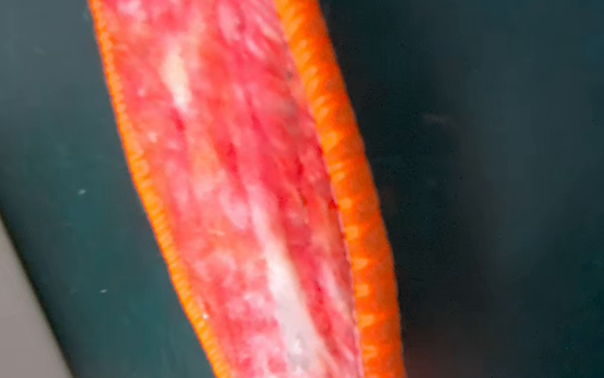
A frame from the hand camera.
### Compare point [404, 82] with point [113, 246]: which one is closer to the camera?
point [404, 82]

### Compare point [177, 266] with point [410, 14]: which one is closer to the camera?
point [410, 14]

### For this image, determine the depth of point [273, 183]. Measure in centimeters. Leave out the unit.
10.2

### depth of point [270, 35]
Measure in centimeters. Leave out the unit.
9.7

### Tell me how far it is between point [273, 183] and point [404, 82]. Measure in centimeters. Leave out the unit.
3.1

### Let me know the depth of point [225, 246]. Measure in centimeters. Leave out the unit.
11.2

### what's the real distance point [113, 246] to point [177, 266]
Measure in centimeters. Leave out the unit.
3.6

